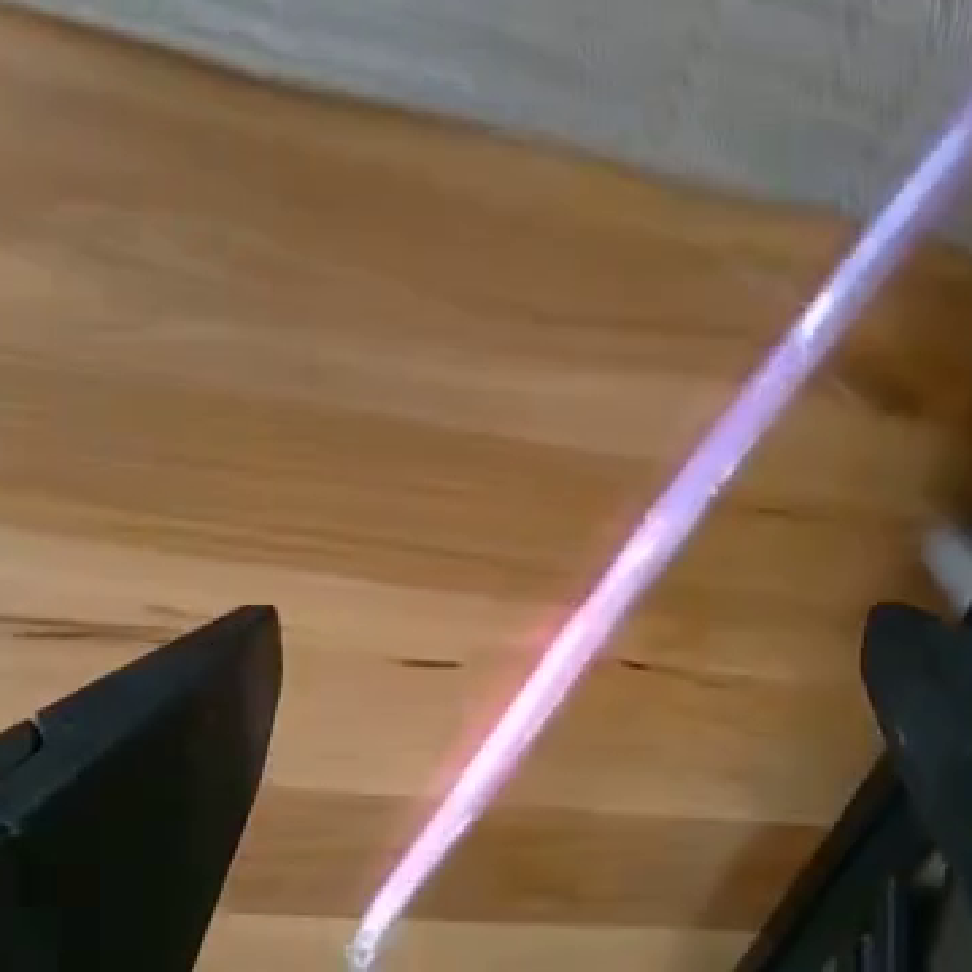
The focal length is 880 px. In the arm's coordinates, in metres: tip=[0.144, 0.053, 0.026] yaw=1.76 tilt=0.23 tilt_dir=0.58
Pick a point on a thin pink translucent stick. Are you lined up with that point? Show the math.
Thin pink translucent stick: at (706, 487)
Where the gripper would land: (545, 455)
Gap right in the image ≈ 0.029 m
Gap up in the image ≈ -0.010 m
Image right, in the arm's axes = (cos(yaw), sin(yaw)) = (cos(1.76), sin(1.76)) = (-0.188, 0.982)
Image up, in the arm's axes = (-sin(yaw), cos(yaw)) = (-0.982, -0.188)
Move = gap right × image right + gap up × image up = 0.029 × (-0.188, 0.982) + (-0.010) × (-0.982, -0.188) = (0.004, 0.030) m
New position = tip + move = (0.144, 0.053) + (0.004, 0.030) = (0.148, 0.083) m
Distance to move = √(0.004² + 0.030²) = 0.030 m
Lined up (within 0.02 m)? 0.030 ≥ 0.02, so no
